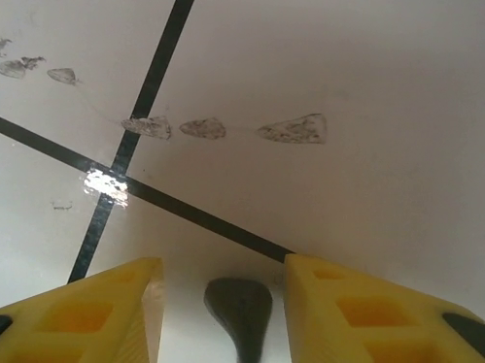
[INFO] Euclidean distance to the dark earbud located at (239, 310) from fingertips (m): 0.009
